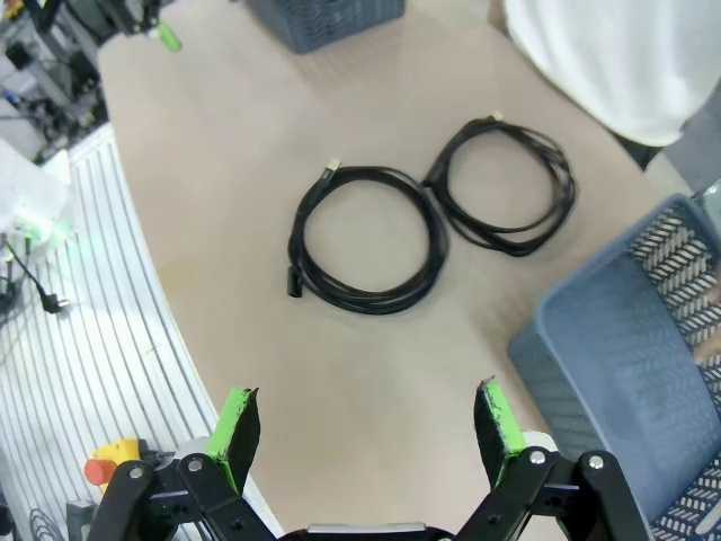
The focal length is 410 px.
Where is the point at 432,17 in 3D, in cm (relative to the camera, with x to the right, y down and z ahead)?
(11.4, -41.9, 55.7)

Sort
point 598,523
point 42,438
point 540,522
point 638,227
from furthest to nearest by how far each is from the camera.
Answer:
point 42,438 > point 540,522 > point 638,227 > point 598,523

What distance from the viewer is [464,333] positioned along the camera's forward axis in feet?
1.307

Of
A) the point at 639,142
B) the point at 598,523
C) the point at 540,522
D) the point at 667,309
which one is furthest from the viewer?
the point at 639,142

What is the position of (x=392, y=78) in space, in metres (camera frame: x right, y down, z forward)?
(0.043, -0.274, 0.513)

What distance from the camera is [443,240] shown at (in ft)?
1.372

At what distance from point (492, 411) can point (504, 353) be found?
0.972 ft

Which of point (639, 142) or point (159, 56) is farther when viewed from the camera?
point (159, 56)

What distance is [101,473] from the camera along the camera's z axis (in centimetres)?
41.8

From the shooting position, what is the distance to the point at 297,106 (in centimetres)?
50.7

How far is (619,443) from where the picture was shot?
1.134 feet

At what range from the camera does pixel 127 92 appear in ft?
1.826

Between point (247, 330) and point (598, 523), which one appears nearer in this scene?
point (598, 523)

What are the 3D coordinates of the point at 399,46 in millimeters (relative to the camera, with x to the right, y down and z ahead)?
(57, -342, 535)

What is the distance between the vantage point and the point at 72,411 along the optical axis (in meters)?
0.539

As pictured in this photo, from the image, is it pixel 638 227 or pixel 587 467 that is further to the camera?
pixel 638 227

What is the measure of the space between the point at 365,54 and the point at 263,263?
0.342 metres

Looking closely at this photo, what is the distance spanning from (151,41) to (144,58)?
5.0 cm

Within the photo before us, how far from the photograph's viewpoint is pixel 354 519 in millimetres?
349

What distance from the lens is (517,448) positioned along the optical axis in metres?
0.098

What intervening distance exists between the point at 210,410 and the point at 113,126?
1.516 ft

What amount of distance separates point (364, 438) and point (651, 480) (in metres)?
0.324

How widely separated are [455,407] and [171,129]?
0.516 m
